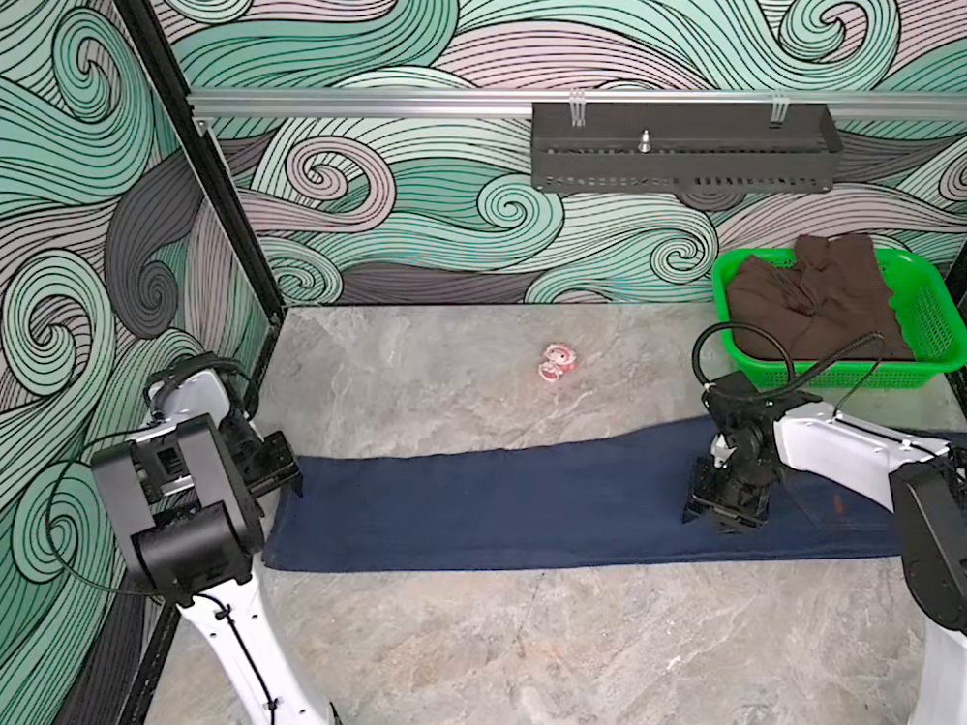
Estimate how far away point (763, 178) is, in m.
0.944
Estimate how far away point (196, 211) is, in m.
1.047
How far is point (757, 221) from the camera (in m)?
1.175
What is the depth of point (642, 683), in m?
0.839
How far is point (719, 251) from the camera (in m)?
1.217
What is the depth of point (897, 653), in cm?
86.2
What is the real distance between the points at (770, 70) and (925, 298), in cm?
48.2
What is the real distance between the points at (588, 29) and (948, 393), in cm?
78.8
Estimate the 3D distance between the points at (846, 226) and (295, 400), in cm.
94.3
